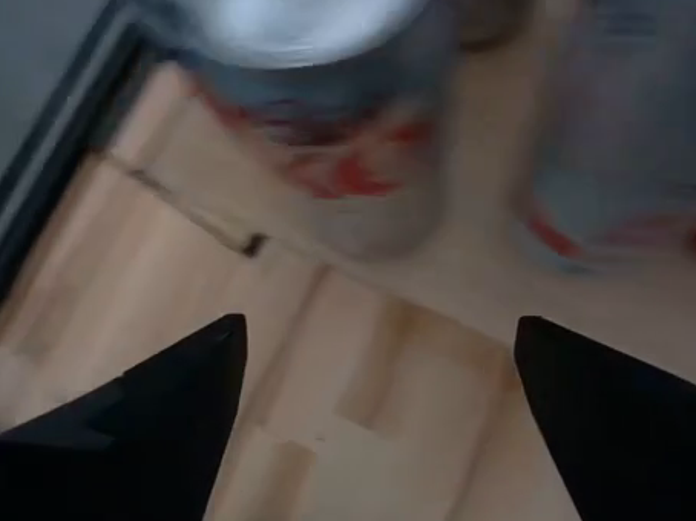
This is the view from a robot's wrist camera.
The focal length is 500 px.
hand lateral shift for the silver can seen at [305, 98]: Left 18 mm
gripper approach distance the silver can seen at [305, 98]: 16 mm
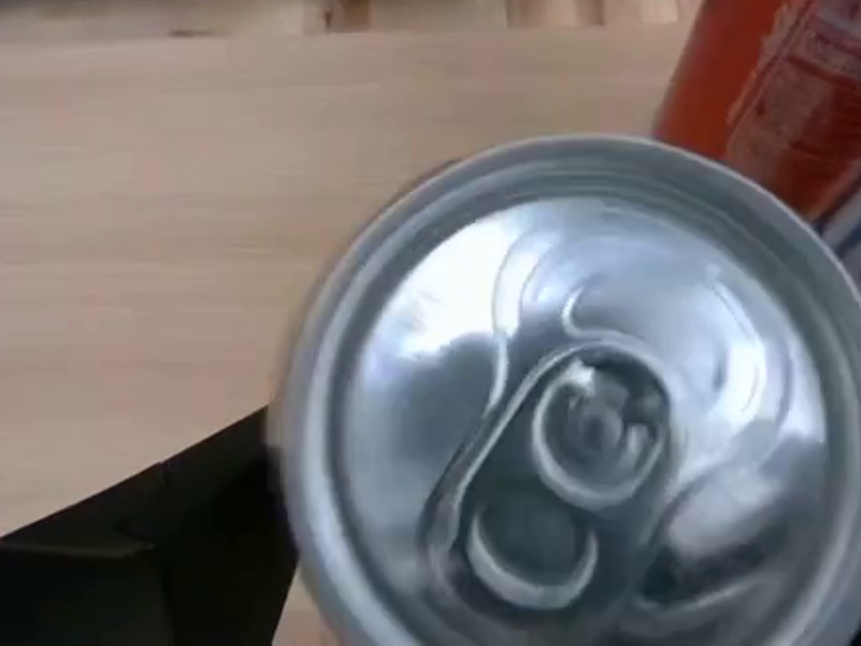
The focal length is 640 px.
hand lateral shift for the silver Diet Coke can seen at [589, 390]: Right 2 mm
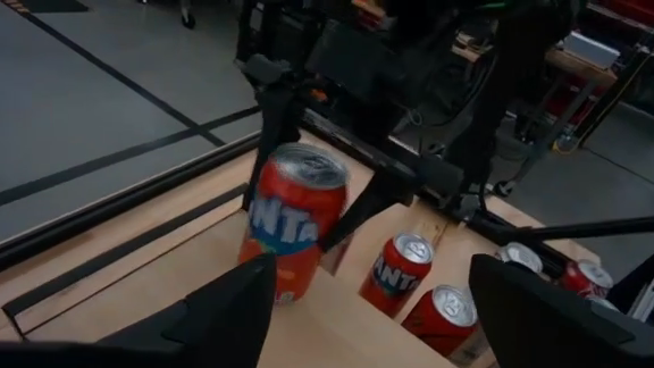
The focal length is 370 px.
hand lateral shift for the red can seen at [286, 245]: Left 48 mm
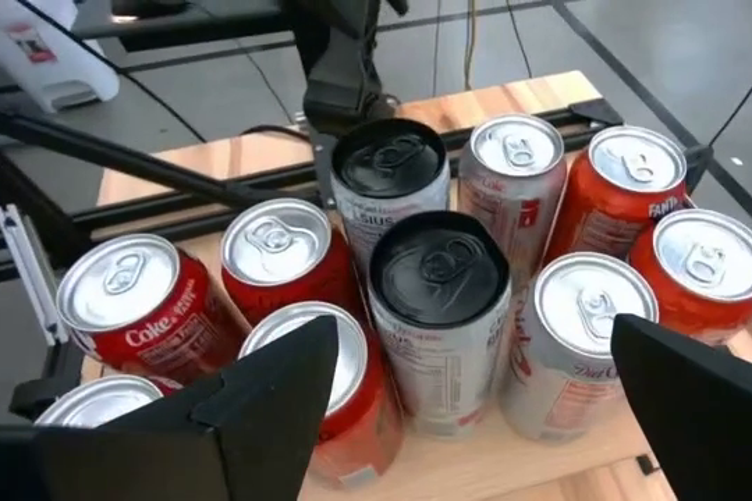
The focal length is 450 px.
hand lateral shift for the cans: Left 9 mm
